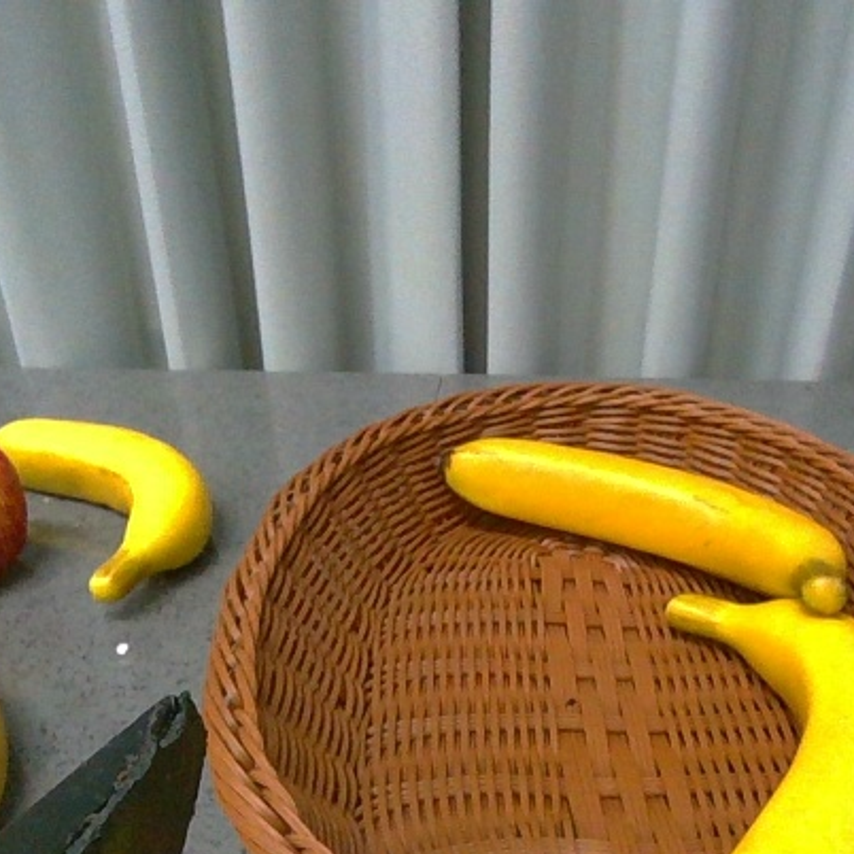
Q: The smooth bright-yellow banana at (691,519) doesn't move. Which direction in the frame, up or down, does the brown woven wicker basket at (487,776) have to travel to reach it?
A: up
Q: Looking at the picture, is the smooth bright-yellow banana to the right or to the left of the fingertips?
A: right
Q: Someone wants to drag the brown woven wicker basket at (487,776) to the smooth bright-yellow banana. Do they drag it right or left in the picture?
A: right
